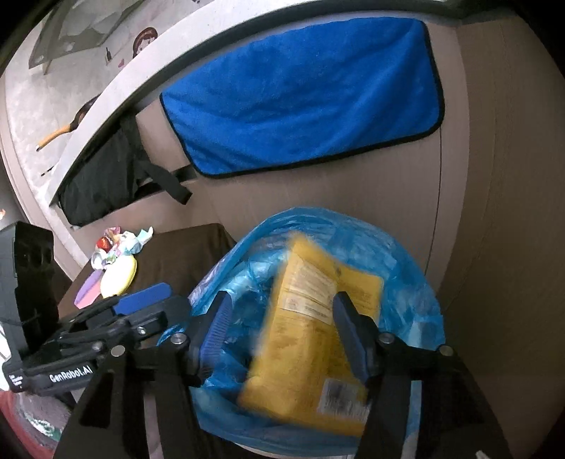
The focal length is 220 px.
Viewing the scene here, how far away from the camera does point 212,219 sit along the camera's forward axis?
38.2 centimetres

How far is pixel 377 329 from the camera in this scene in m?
0.080

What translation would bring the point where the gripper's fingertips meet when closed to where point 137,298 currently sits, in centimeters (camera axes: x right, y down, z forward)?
(-12.9, 1.6, 2.7)

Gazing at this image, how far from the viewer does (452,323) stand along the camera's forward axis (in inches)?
11.62

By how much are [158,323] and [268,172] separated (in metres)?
0.240

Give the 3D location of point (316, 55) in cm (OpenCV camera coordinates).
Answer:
(3.8, -19.8, 17.1)

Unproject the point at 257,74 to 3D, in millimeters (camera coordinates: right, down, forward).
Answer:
(-27, -190, 197)

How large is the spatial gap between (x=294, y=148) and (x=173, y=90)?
195 mm

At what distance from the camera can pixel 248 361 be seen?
0.720 feet

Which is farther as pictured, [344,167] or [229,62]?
[344,167]

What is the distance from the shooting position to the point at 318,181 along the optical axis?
28.8cm

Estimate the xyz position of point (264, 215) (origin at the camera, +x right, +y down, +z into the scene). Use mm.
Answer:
(-27, -38, 347)

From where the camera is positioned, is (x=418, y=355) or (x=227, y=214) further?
(x=227, y=214)

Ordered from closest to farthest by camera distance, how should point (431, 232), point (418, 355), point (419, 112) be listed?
point (418, 355), point (419, 112), point (431, 232)

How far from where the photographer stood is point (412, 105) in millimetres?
180

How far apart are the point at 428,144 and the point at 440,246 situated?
18.7 cm

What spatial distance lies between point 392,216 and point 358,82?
7.75 inches

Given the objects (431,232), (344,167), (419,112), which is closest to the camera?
(419,112)

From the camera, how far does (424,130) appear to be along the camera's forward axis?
0.195m

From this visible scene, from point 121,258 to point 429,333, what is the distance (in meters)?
0.488

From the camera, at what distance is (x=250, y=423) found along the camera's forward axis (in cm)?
12.5

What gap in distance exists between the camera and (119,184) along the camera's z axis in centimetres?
36.3

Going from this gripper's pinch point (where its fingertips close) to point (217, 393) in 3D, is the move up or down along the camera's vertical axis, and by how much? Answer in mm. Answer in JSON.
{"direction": "down", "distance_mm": 102}

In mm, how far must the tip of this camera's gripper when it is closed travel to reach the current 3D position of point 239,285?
132

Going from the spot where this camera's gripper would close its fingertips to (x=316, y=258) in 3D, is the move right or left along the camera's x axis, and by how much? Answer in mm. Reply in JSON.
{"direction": "right", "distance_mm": 25}

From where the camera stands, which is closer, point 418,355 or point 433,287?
point 418,355

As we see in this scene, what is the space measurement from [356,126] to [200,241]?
299mm
